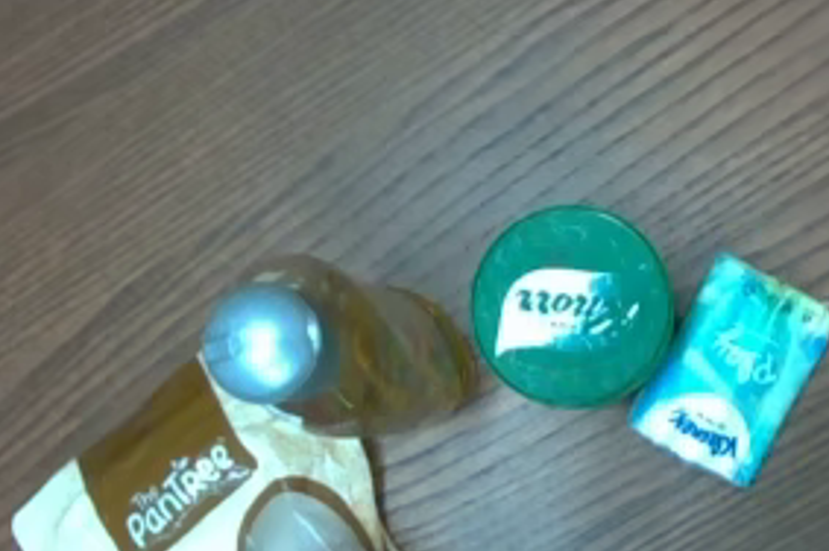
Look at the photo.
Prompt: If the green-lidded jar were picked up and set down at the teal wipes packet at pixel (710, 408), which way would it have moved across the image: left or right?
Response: right

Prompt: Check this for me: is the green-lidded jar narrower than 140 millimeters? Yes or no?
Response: yes

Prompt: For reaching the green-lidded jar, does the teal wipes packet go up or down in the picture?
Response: up

